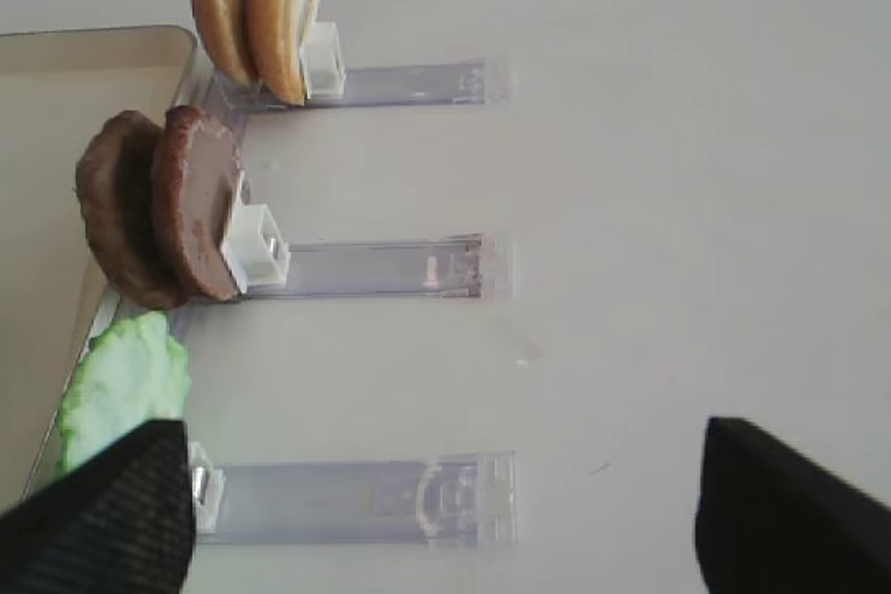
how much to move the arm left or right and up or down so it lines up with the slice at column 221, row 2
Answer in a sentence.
Along its own axes, the gripper should go toward the slice at column 221, row 2 by 10.4 cm to the left and 6.1 cm up.
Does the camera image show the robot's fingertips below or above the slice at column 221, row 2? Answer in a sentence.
In the camera image, the robot's fingertips are below the slice at column 221, row 2.
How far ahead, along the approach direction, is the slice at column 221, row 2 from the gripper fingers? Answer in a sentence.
The forward offset of the slice at column 221, row 2 from the gripper's fingertips along the gripper's axis is 30.2 cm.
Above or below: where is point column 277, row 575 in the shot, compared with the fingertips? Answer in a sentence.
Point column 277, row 575 appears below the fingertips in the shot.
